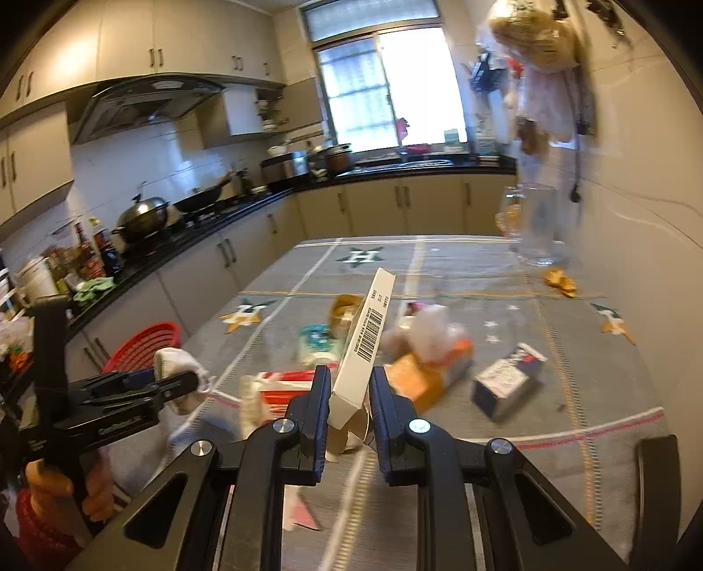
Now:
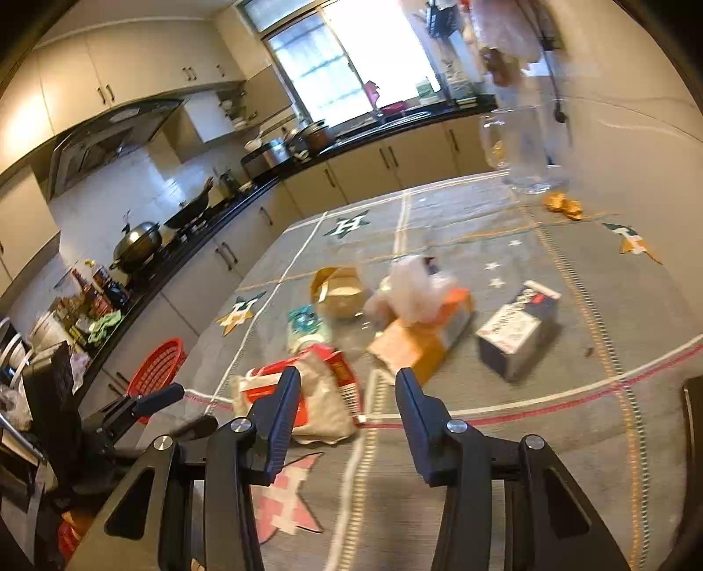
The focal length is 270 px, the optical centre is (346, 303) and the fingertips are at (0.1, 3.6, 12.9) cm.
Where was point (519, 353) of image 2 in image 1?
[507, 399]
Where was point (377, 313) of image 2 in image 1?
[391, 346]
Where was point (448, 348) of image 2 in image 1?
[447, 386]
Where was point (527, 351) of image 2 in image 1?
[513, 398]
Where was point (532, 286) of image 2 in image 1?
[524, 348]
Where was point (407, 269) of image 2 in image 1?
[432, 314]
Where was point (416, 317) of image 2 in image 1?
[429, 357]
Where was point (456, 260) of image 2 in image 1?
[460, 313]
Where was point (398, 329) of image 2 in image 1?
[408, 363]
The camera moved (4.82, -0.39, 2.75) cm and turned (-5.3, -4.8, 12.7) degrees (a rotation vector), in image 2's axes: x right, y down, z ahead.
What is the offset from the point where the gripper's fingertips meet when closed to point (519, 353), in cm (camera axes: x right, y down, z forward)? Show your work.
In image 1: (507, 399)
Lens distortion: too large to triangulate
Depth ≈ 16.1 cm
Right of the camera ≈ 12.3 cm
Down from the camera ≈ 3.6 cm
From the fingertips = (right, down, depth) − fingertips = (12.3, 3.6, 16.1) − (0.1, 3.6, 12.9) = (12.2, 0.0, 3.2) cm
If I closed now, would that point be between the fingertips? no
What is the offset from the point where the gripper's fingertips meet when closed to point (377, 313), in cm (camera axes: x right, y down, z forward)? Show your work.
In image 1: (391, 346)
Lens distortion: small
Without the rotation = (391, 346) rotated by (5.3, 4.8, -12.7) degrees = (420, 308)
Disparity in x = 420 − 377 = 43 px
Pixels from centre = 420 − 346 = 74 px
Depth = (focal length × move right − pixels from centre × move ahead) ÷ disparity = (270 × 4.82 − 74 × 2.75) ÷ 43 = (1301.4 − 203.5) ÷ 43 = 1097.9 ÷ 43 = 25.5 cm
Right of the camera = (x − centre x) × depth ÷ focal length = (377 − 346) × 25.5 ÷ 270 = 2.9 cm
Down from the camera = (y − centre y) × depth ÷ focal length = (313 − 303) × 25.5 ÷ 270 = 0.9 cm
From the fingertips = (right, down, depth) − fingertips = (2.9, 0.9, 25.5) − (0.1, 3.6, 12.9) = (2.8, -2.7, 12.6) cm
If I closed now, would that point be between the fingertips? no
